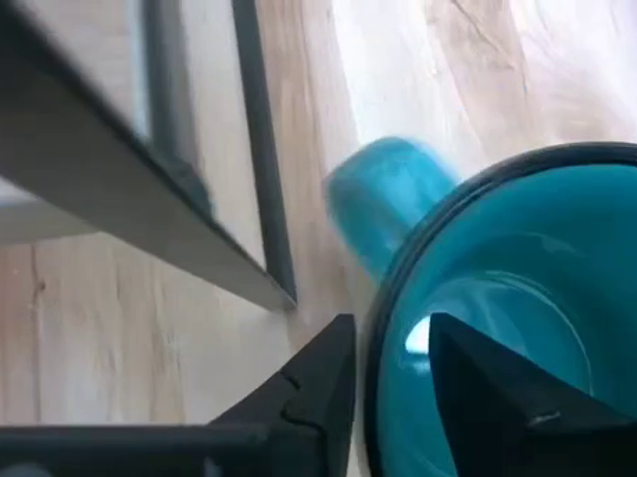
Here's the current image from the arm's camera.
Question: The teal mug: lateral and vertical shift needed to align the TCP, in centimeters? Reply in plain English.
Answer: Lining the jaws up with the teal mug requires a translation of 6.9cm right and 0.6cm up.

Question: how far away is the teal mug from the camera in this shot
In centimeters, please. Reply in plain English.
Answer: Measured from the camera, the teal mug is 14.1cm away.

